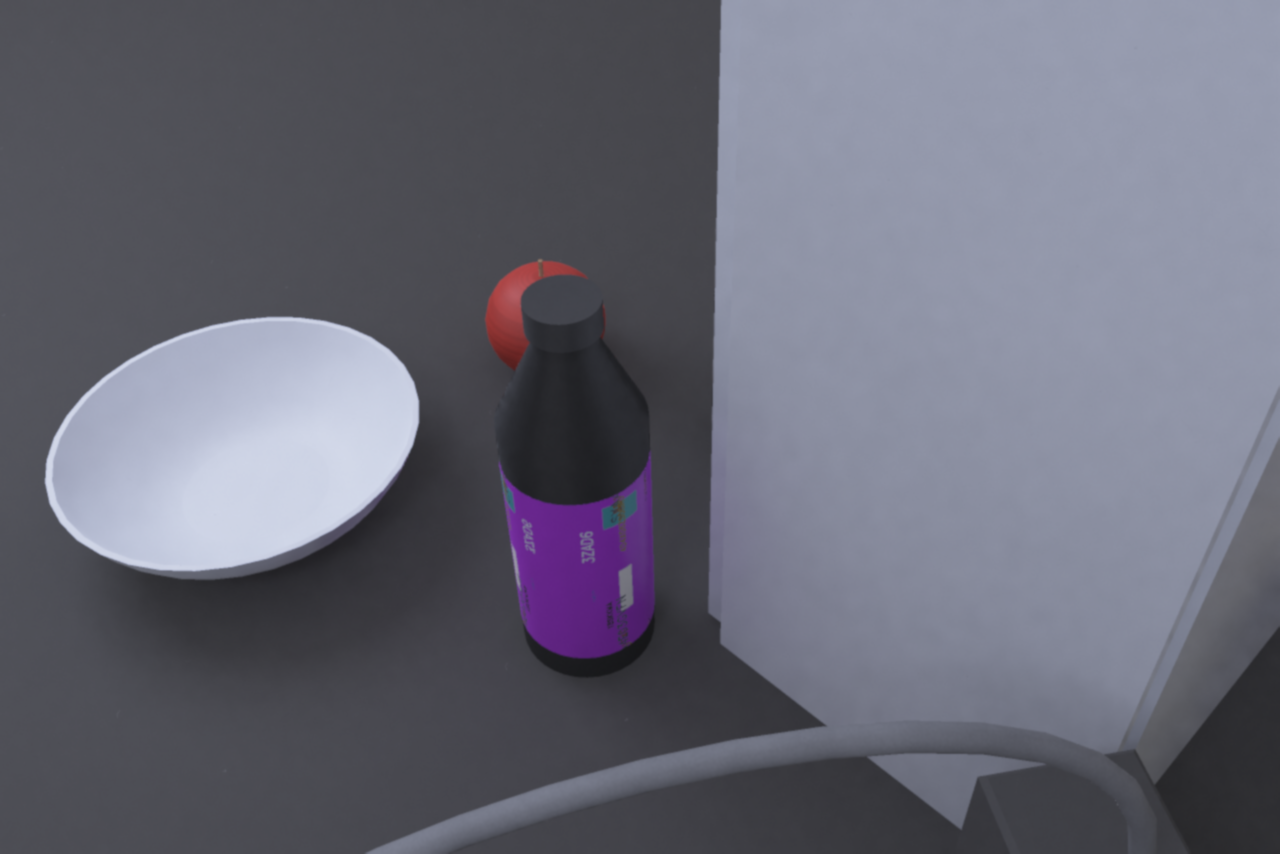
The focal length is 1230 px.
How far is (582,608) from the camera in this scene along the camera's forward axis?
52.2 cm

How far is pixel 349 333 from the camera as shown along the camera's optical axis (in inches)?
26.33

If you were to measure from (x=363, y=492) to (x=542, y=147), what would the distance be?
1.185 feet

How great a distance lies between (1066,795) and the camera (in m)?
0.364

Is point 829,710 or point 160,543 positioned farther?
point 160,543

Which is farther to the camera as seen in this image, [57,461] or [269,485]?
[269,485]

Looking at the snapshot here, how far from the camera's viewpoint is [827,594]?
483mm

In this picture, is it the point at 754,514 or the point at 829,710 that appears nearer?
the point at 754,514

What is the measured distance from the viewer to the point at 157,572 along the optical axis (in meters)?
0.556

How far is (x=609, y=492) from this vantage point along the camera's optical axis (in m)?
0.479

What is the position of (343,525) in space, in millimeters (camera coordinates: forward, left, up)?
(571, 137, -46)

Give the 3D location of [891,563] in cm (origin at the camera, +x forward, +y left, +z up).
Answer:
(44.2, -9.0, -4.9)

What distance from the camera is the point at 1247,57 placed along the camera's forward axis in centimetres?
26.1

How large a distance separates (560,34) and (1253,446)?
0.817m

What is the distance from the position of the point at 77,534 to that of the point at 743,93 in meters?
0.379

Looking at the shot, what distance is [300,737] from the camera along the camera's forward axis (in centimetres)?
53.8

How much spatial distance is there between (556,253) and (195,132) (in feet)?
1.061
